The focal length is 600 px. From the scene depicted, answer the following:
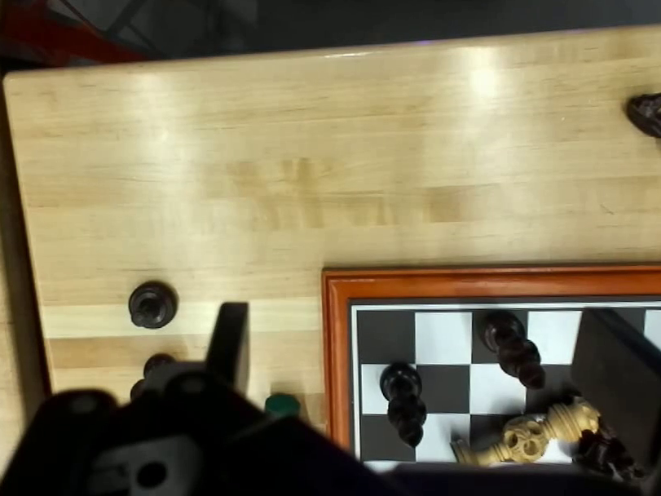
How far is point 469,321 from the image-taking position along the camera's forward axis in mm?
429

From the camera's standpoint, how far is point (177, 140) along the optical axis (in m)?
0.432

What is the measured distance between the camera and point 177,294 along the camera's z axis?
1.479 ft

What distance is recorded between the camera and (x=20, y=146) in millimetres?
440

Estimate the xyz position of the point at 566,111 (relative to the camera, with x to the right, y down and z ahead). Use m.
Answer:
(0.159, -0.093, 0.415)

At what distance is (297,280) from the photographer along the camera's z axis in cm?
44.3

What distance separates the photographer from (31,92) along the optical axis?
43.3cm

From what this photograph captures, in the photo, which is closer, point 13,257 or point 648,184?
point 648,184

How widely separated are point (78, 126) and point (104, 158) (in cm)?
3.0

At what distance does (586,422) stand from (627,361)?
317 millimetres

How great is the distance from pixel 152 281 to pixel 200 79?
0.504 ft

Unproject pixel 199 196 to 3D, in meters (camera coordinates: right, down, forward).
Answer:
(-0.097, -0.038, 0.437)

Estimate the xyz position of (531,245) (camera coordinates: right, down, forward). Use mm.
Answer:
(143, -2, 433)

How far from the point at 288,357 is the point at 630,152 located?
0.282 meters

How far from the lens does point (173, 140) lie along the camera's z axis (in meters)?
0.432

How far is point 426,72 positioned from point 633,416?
320 millimetres

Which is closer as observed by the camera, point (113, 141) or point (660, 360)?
point (660, 360)

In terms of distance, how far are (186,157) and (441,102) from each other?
7.29 inches

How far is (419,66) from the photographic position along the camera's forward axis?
41.2 cm

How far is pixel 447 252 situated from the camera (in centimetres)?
43.6

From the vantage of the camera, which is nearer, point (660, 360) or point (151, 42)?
point (660, 360)

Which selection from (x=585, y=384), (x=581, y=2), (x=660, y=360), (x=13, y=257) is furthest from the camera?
(x=581, y=2)

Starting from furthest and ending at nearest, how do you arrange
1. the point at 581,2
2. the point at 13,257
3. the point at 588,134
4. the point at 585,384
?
1. the point at 581,2
2. the point at 13,257
3. the point at 588,134
4. the point at 585,384
